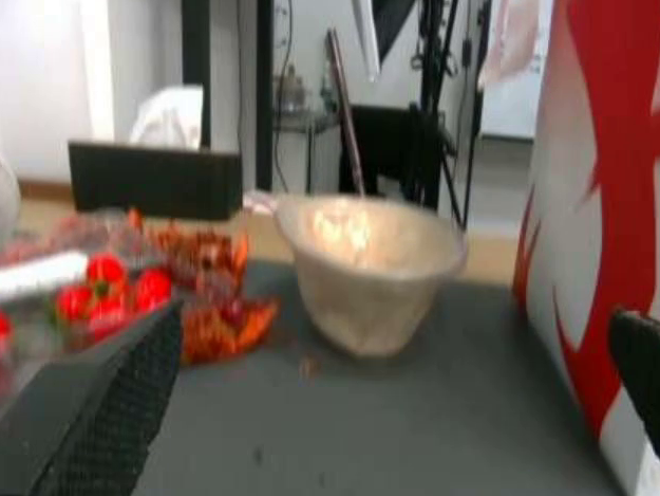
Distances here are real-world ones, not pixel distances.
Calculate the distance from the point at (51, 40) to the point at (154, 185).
My estimate is 242 mm.

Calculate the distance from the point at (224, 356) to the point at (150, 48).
My estimate is 713 mm.

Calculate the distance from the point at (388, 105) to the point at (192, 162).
My estimate is 2217 mm.

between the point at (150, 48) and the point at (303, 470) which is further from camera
I think the point at (150, 48).

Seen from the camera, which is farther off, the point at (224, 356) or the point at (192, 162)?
The point at (192, 162) sits farther back.

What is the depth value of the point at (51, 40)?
It's 806 mm away.

